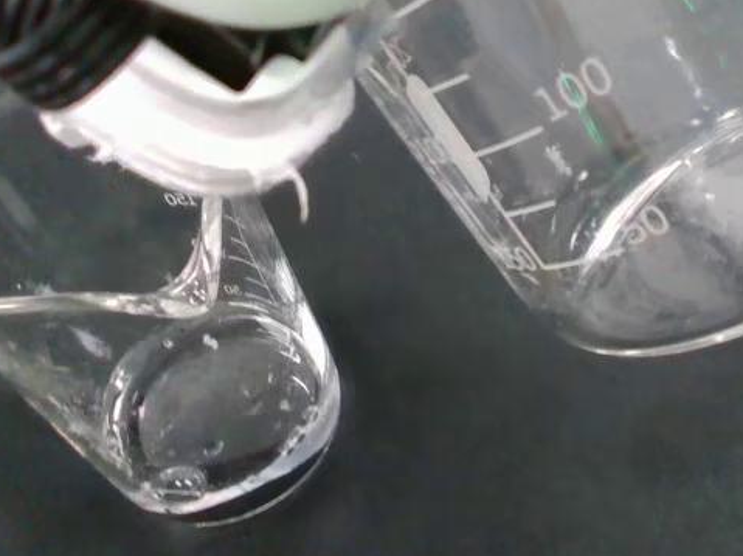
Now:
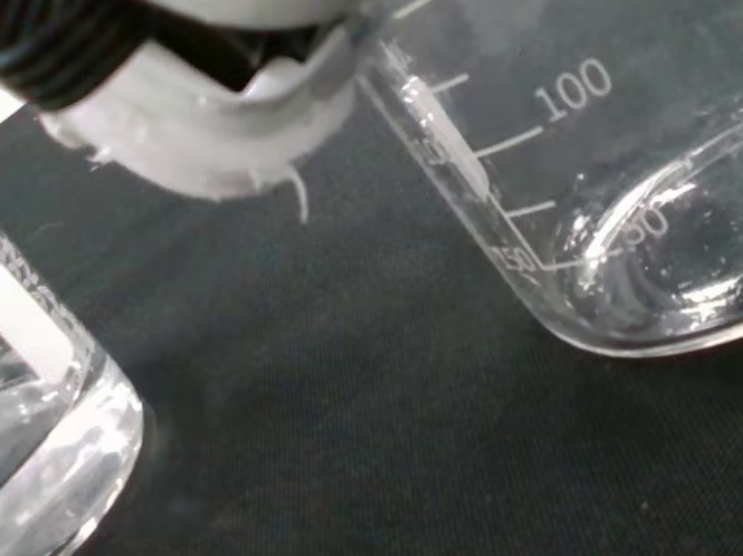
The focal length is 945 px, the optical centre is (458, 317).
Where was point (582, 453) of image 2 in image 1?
[642, 476]
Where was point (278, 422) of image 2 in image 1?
[439, 402]
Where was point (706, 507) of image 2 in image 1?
[708, 524]
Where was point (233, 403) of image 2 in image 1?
[399, 376]
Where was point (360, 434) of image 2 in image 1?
[500, 427]
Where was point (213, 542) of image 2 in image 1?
[415, 482]
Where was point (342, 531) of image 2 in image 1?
[502, 494]
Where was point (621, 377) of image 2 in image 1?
[661, 430]
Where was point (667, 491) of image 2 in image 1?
[688, 511]
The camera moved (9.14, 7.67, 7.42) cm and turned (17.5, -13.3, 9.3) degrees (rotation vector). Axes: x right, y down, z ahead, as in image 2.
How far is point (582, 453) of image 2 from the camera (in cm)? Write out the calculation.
Match in image 1: (642, 476)
Lens distortion: small
Corrected for the turn = (642, 476) rotated by (-17.5, 13.3, -9.3) degrees = (976, 768)
Parallax in x = 976 - 582 = 394 px
Pixels from centre = 976 - 458 = 518 px
Depth = (focal length × move right - pixels from centre × move ahead) / parallax = (945 × 9.14 - 518 × 7.42) / 394 = (8637.3 - 3843.56) / 394 = 4793.74 / 394 = 12.2 cm
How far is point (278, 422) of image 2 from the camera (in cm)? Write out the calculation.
Match in image 1: (439, 402)
Lens distortion: small
Corrected for the turn = (439, 402) rotated by (-17.5, 13.3, -9.3) degrees = (711, 701)
Parallax in x = 711 - 278 = 433 px
Pixels from centre = 711 - 458 = 253 px
Depth = (focal length × move right - pixels from centre × move ahead) / parallax = (945 × 9.14 - 253 × 7.42) / 433 = (8637.3 - 1877.26) / 433 = 6760.04 / 433 = 15.6 cm
